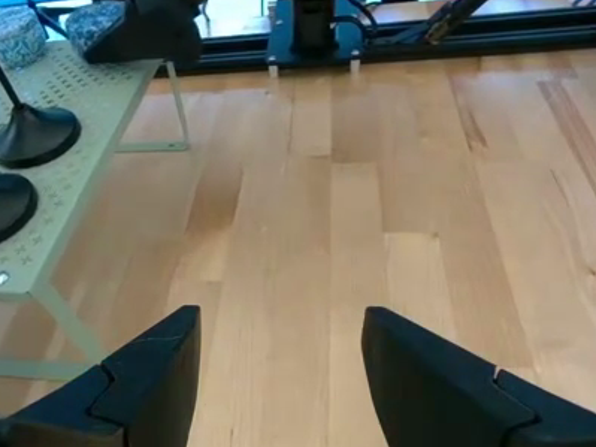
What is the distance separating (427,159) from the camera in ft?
1.738

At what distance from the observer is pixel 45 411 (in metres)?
0.056

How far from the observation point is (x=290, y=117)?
0.599 m

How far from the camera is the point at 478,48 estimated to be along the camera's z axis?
664mm

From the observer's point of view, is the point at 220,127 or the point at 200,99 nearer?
the point at 220,127

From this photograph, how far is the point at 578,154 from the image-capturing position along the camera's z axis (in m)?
0.523

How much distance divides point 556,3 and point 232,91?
18.86 inches

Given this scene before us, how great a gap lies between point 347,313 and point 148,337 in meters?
0.327

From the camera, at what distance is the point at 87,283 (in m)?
0.430

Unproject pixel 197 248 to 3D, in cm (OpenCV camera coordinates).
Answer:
(-9.7, 2.4, 45.5)

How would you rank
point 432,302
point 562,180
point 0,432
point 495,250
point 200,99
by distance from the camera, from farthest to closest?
point 200,99, point 562,180, point 495,250, point 432,302, point 0,432

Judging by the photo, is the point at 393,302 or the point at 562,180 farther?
the point at 562,180

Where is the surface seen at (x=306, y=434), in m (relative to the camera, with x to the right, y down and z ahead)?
(0.005, 0.145, 0.331)

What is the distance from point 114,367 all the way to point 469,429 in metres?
0.052

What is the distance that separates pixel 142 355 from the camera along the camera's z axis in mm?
75

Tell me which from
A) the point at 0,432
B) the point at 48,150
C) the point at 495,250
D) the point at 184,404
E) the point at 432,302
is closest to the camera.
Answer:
the point at 0,432

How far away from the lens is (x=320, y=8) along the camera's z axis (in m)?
0.628

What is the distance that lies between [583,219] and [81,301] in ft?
1.491

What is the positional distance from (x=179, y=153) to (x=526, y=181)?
14.41 inches

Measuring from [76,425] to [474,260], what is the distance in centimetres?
41.7

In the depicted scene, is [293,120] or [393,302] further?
[293,120]

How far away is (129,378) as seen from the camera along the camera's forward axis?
0.066 metres

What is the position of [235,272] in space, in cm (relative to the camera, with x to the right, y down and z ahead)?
(-5.8, 4.5, 43.2)
